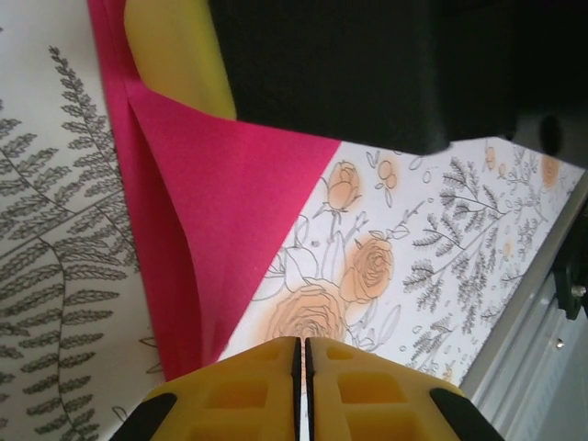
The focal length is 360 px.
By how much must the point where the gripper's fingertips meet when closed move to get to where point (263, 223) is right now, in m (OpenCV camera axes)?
(-0.013, -0.033, 0.021)

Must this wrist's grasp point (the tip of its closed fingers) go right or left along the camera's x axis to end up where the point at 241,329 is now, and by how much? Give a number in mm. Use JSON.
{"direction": "left", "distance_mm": 20}

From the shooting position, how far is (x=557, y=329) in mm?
321

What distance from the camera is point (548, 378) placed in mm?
314

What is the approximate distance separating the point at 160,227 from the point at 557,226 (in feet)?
1.092

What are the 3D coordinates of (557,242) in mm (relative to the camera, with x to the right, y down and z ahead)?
(224, 18, 305)

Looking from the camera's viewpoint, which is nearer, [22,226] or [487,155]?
[22,226]

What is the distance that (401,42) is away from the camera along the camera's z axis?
0.164 ft

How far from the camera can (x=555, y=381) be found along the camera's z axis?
1.076 ft

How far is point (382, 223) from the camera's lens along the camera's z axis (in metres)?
0.154

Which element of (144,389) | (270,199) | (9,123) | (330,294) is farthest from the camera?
(330,294)

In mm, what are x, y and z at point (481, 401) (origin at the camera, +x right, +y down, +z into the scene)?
(123, 120, 237)

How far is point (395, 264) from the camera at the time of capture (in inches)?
6.37

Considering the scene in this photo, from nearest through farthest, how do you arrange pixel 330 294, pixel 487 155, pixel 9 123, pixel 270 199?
pixel 9 123
pixel 270 199
pixel 330 294
pixel 487 155

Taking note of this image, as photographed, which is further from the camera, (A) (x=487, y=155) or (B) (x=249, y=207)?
(A) (x=487, y=155)

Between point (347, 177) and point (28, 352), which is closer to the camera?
point (28, 352)

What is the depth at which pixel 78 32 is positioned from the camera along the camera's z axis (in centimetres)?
8.0

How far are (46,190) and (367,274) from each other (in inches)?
4.52

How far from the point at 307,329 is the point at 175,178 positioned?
0.072 m

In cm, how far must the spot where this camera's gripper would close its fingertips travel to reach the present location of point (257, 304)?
2.8

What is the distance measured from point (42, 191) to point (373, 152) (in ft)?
0.370

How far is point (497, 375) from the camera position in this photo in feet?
0.816

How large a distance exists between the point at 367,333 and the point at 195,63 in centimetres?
13.0

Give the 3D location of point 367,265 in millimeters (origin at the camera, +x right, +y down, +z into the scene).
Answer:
(30, 19, 150)

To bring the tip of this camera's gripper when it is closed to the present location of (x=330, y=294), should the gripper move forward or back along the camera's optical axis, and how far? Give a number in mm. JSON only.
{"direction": "forward", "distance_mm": 44}

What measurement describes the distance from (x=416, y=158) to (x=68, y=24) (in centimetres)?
13.8

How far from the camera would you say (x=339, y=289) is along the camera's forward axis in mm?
140
